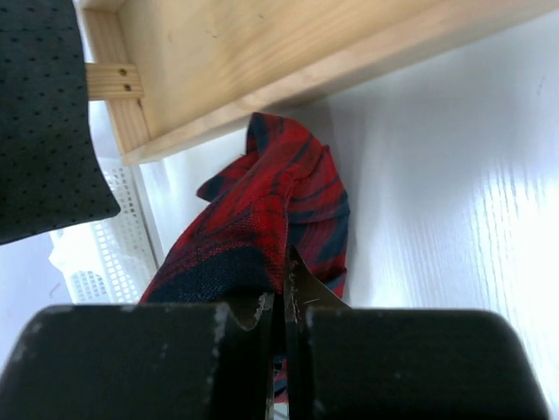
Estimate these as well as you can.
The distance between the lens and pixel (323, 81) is 24.2 centimetres.
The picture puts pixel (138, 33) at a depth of 44.5 centimetres.
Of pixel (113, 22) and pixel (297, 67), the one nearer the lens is pixel (297, 67).
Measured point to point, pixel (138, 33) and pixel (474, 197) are 44.7 centimetres apart.
